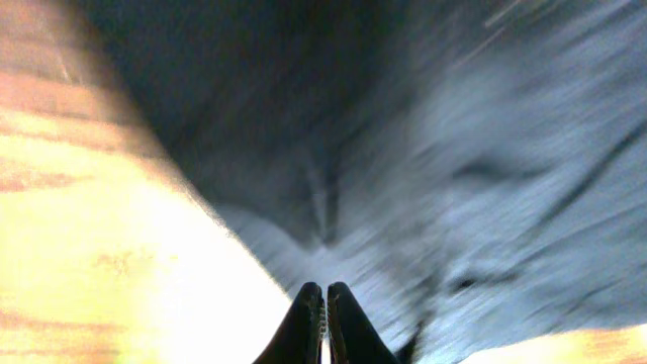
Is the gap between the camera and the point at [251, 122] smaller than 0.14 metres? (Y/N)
Y.

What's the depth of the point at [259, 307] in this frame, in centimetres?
13 centimetres.

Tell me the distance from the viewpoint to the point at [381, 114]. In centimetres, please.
9 centimetres.

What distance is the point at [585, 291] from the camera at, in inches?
7 inches.

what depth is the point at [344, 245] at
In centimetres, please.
11 centimetres.

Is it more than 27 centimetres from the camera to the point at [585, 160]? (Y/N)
N.

